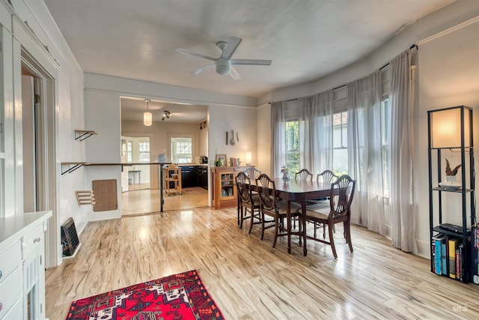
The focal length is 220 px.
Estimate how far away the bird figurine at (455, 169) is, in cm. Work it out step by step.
Edges: (446, 158), (446, 175)
Actual size ≈ 17.9 cm
Size in the image = 175 - 158 = 17 px
Depth = focal length · actual size / size in the image = 220 · 17.9 / 17 = 231.6 cm
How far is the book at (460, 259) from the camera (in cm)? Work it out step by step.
Edges: (459, 244), (459, 280)
Actual size ≈ 35.3 cm
Size in the image = 280 - 244 = 36 px
Depth = focal length · actual size / size in the image = 220 · 35.3 / 36 = 215.7 cm
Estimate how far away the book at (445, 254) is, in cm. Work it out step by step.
Edges: (443, 239), (444, 275)
Actual size ≈ 36.4 cm
Size in the image = √((444 - 443)² + (275 - 239)²) = 36 px
Depth = focal length · actual size / size in the image = 220 · 36.4 / 36 = 222.4 cm
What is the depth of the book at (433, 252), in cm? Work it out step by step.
Edges: (433, 236), (433, 272)
Actual size ≈ 38.2 cm
Size in the image = 272 - 236 = 36 px
Depth = focal length · actual size / size in the image = 220 · 38.2 / 36 = 233.4 cm
